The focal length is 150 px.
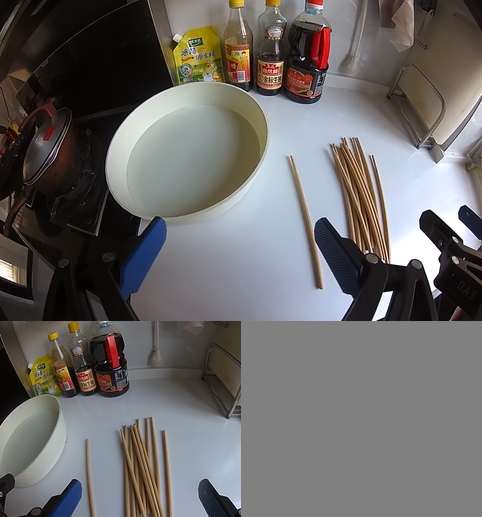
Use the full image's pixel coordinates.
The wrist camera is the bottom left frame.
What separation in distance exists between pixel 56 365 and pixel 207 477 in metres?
0.520

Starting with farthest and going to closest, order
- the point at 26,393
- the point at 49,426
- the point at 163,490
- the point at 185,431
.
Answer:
the point at 26,393 → the point at 49,426 → the point at 185,431 → the point at 163,490

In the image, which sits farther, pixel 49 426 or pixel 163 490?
pixel 49 426

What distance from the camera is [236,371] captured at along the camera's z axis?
27.7cm

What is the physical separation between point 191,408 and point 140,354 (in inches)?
9.88

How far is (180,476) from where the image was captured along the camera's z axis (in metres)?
0.262

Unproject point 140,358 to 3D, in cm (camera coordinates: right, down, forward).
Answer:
(6.2, -21.7, 48.2)

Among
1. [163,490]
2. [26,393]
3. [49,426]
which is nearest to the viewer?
[163,490]

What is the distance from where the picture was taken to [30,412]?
45.1 centimetres

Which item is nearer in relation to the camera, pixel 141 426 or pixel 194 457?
pixel 194 457

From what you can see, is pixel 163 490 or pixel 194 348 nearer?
pixel 163 490

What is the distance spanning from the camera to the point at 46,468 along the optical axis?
29.1 cm

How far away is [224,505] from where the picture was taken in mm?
56

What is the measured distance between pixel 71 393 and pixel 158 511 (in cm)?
45.9

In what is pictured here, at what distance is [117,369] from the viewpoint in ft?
1.324

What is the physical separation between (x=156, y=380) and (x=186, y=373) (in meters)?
0.120

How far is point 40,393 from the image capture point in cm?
53.0

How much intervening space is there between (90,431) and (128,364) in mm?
275

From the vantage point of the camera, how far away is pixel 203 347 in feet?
1.364

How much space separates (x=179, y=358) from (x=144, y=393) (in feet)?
0.623

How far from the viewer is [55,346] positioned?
1.265 feet

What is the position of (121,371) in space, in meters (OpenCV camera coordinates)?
(-0.001, -0.140, 0.415)

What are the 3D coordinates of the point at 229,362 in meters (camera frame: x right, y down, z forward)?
(0.290, -0.177, 0.302)
